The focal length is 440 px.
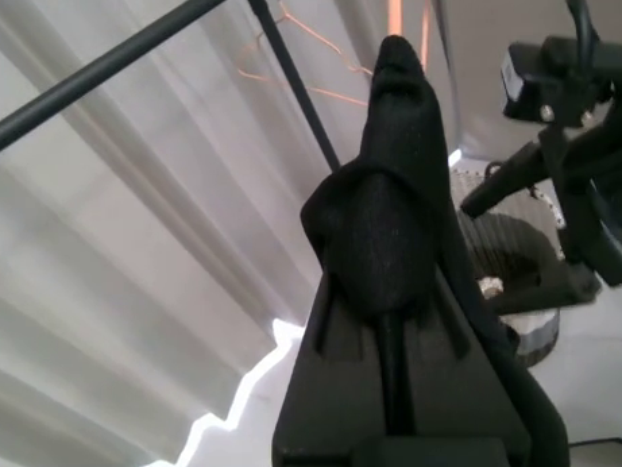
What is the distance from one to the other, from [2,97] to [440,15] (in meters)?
1.403

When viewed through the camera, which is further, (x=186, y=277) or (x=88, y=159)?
(x=186, y=277)

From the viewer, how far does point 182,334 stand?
1209mm

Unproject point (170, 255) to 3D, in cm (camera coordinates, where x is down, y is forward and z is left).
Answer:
(5.7, 111.4, 35.0)

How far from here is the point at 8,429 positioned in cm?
99.5

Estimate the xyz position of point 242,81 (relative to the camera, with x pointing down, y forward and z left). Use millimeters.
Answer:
(-371, 1084, 168)

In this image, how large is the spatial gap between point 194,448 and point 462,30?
5.560 ft

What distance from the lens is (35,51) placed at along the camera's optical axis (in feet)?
2.666

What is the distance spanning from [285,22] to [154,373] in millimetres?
981

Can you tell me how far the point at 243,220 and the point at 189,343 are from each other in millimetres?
373

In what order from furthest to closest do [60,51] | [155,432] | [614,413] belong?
[155,432] → [614,413] → [60,51]

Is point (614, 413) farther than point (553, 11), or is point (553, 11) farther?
point (553, 11)

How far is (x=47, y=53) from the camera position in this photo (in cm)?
82.6

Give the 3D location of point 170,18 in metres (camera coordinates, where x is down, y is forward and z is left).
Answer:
(-0.273, 0.565, 0.178)

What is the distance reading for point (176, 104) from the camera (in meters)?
1.008

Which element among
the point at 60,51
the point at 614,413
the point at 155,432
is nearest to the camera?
the point at 60,51

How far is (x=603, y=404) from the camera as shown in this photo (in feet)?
3.414

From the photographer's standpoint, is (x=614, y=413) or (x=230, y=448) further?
(x=230, y=448)

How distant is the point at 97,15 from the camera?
0.852m

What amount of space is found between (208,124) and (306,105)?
0.398m

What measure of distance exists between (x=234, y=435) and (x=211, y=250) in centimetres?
62.7

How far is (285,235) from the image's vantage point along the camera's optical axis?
4.368 ft

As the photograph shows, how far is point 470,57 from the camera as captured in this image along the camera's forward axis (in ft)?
5.295
